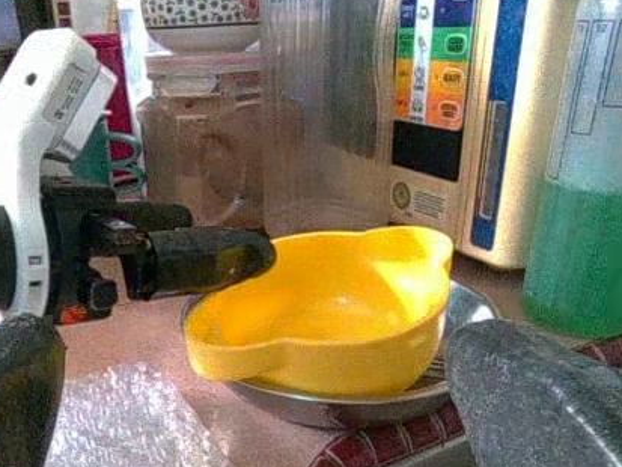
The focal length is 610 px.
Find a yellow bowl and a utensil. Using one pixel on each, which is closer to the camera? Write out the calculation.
Yellow bowl: at (344, 320), depth ~ 32.5 cm
Utensil: at (327, 413), depth ~ 26.3 cm
Depths: 26.3 < 32.5
Closer: utensil
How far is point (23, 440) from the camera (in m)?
0.079
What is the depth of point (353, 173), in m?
0.433
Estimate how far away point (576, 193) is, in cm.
31.2
